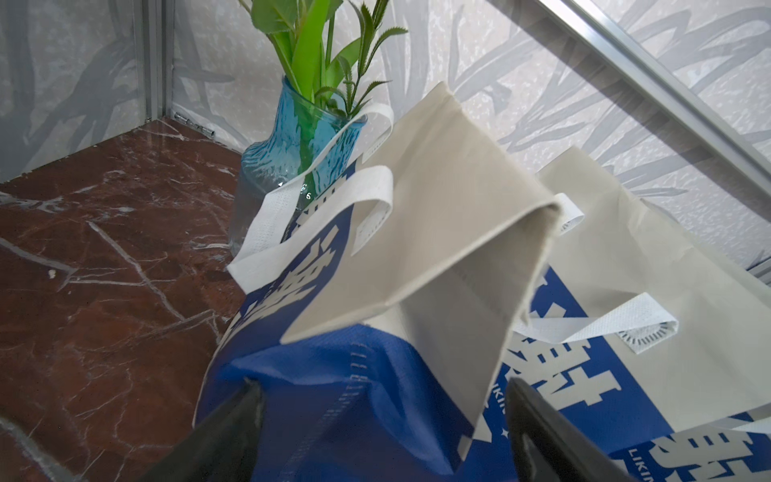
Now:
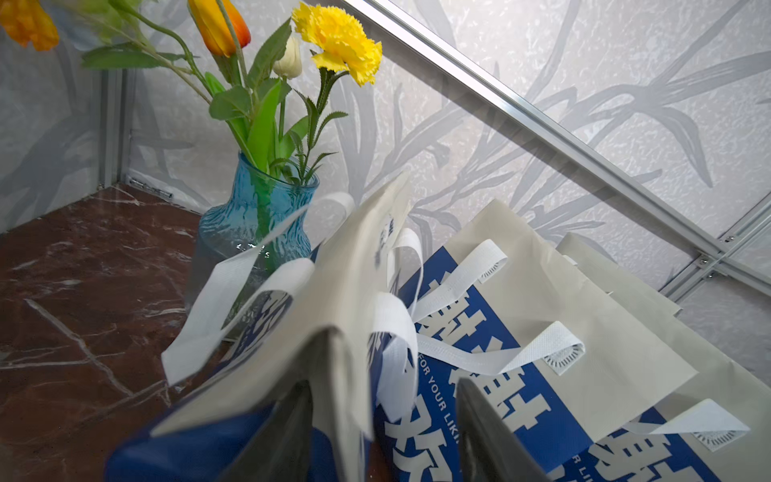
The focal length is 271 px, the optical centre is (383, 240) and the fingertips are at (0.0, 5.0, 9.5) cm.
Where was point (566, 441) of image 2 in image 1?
[637, 425]
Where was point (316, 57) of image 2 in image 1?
out of view
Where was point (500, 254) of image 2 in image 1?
[575, 211]
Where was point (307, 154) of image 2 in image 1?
[356, 82]
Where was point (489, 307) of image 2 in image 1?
[552, 271]
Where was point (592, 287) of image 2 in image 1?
[698, 257]
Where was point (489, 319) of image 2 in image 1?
[551, 284]
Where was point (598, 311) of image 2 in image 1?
[703, 285]
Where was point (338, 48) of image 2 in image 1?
out of view
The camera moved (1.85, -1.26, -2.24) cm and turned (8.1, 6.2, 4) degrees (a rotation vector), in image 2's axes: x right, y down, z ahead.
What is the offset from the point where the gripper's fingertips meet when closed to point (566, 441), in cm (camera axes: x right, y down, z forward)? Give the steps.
Same point in image 1: (637, 425)
Lens distortion: small
Without the rotation = (637, 425) rotated by (-8.1, -6.2, -4) degrees = (622, 447)
Disparity in x = 622 − 566 = 56 px
Pixels from centre = 622 − 383 = 239 px
Depth = (focal length × move right − pixels from centre × move ahead) ÷ disparity = (271 × 1.85 − 239 × (-2.24)) ÷ 56 = (501.35 − (-535.36)) ÷ 56 = 1036.71 ÷ 56 = 18.5 cm
Right of the camera ≈ 12.5 cm
Down from the camera ≈ 12.9 cm
From the fingertips = (right, down, depth) − fingertips = (12.5, 12.9, 18.5) − (0.0, 5.0, 9.5) = (12.5, 7.9, 9.0) cm
Between the fingers? no
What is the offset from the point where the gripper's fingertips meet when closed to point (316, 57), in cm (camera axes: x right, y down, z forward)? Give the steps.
Same point in image 1: out of view, so can't triangulate
Depth ≈ 20.2 cm
Right of the camera ≈ -5.1 cm
Down from the camera ≈ -12.8 cm
From the fingertips = (right, down, depth) − fingertips = (-5.1, -12.8, 20.2) − (0.0, 5.0, 9.5) = (-5.1, -17.8, 10.7) cm
Between the fingers? no
